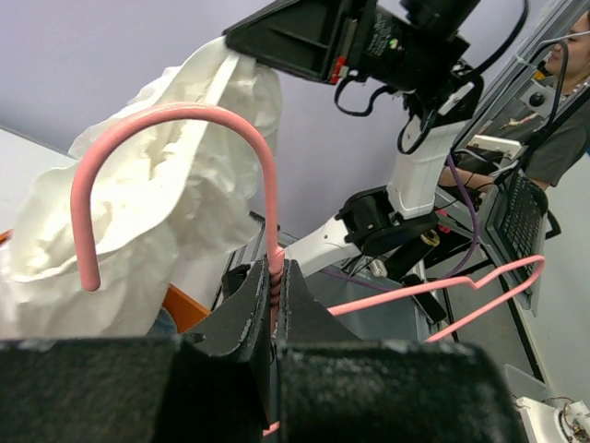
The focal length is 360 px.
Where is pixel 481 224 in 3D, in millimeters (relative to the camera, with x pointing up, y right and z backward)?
(1, 334, -638)

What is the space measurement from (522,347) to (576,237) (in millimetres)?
817

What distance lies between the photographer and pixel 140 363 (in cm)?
3.3

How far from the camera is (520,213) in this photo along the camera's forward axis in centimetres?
71.5

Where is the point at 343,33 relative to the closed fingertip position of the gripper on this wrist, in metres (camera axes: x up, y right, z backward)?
(0.170, 0.045, -0.138)

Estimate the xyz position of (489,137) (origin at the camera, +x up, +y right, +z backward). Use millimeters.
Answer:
(280, 628, -1152)

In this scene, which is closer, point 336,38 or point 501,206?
point 336,38

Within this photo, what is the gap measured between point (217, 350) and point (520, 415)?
1.055 meters

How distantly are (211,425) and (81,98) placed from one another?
940 mm

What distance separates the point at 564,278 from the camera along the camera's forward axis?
7.766 feet

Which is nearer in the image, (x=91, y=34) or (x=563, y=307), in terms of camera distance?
(x=91, y=34)

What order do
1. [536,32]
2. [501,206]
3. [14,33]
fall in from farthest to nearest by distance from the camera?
1. [14,33]
2. [501,206]
3. [536,32]

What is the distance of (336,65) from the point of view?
29.5 centimetres

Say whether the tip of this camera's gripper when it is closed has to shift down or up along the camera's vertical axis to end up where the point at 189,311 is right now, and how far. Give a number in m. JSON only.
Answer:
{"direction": "down", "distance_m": 0.116}

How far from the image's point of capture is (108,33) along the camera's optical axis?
70.1 cm

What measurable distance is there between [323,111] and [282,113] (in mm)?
85

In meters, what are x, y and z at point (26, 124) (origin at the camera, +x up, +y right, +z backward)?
(0.245, -0.645, -0.866)

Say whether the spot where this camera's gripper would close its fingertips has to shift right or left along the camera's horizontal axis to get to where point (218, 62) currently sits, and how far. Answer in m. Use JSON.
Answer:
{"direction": "left", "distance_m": 0.051}

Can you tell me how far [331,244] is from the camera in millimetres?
579

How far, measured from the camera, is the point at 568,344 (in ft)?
7.218

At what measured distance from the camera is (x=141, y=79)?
0.757 metres

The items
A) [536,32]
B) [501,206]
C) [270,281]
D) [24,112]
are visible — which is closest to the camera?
[270,281]

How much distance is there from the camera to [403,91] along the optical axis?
380 mm

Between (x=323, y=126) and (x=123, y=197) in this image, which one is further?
(x=323, y=126)

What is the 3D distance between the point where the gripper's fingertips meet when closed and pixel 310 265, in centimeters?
46.0

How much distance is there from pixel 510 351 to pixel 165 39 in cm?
261.9

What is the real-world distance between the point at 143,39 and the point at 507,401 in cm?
82.8
